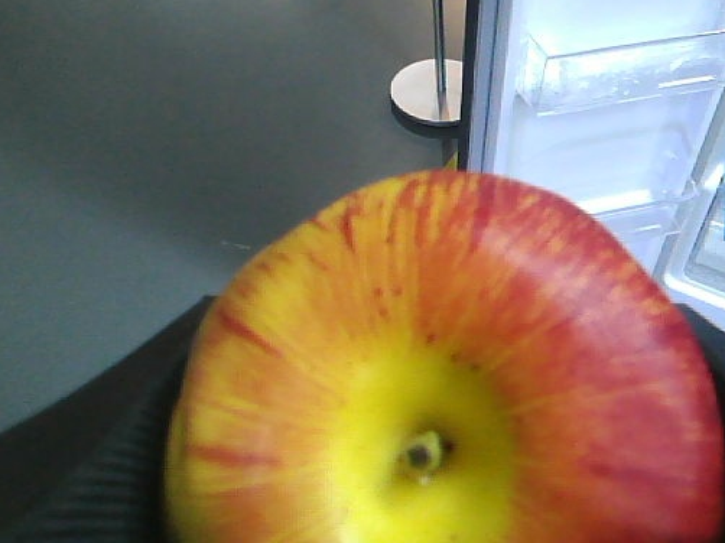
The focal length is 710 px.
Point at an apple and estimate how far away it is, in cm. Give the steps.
Position in the image: (448, 363)
Edge pixels: (191, 356), (701, 356)
Apparent size = 701 - 191 = 510 px
Physical size ≈ 6.3 cm
Distance from the camera = focal length × physical size / apparent size = 710 × 6.3 / 510 = 8.8 cm
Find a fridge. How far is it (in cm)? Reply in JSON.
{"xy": [689, 51], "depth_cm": 82.2}
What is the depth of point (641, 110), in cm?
95.1
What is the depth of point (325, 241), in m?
0.103
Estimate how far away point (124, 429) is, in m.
0.078
